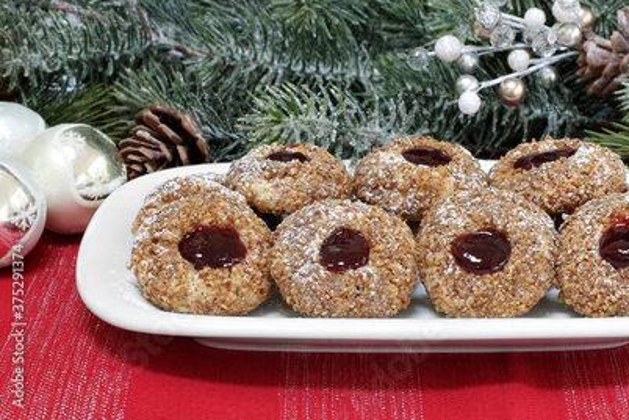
the white ornament ball at [74, 173] width across = 2.1 inches
the raspberry jam filling at [212, 246] end-to-end length = 1.2 inches
